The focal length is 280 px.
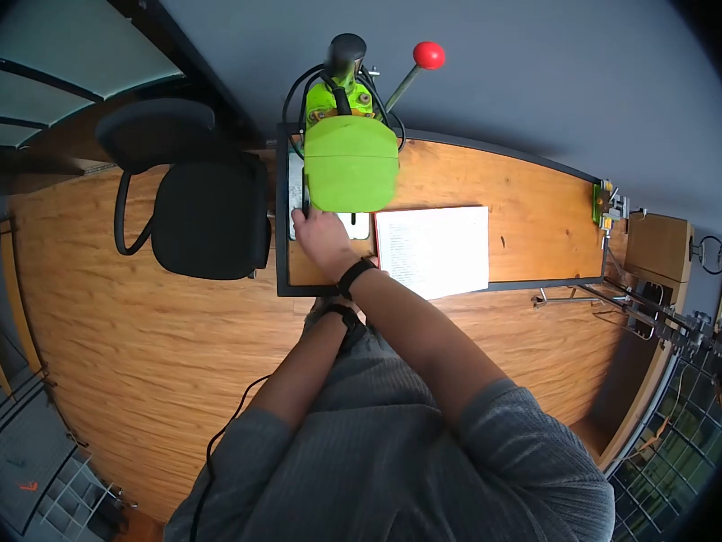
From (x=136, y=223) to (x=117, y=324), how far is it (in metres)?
0.711

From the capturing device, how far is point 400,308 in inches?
14.37

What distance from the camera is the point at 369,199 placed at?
21.1 cm

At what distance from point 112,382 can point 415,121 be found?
2513mm

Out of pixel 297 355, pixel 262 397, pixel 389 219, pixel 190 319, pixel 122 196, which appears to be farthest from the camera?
pixel 190 319

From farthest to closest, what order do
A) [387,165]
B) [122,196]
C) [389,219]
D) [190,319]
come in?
1. [190,319]
2. [122,196]
3. [389,219]
4. [387,165]

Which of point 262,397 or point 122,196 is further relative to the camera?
point 122,196

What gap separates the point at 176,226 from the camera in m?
0.855

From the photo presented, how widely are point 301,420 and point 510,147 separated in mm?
798

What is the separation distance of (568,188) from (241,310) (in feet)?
5.433

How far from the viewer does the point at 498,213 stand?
2.205ft

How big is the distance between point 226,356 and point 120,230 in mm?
1105

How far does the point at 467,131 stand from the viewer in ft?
1.978

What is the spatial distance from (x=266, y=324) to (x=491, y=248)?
128.4cm

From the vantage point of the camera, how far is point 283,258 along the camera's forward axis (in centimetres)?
60.7

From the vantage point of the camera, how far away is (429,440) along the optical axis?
0.273m

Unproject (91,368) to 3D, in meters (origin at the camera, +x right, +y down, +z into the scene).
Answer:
(-2.047, 0.758, 1.253)

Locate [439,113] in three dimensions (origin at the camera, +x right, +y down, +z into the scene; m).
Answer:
(0.199, -0.384, 0.581)

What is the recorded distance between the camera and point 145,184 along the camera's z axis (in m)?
1.252

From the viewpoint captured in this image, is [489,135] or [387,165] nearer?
[387,165]

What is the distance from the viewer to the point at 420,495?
7.16 inches

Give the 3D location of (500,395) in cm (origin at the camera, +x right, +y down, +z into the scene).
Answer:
(14.5, 12.7, 23.9)

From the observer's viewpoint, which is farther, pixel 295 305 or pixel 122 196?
pixel 295 305
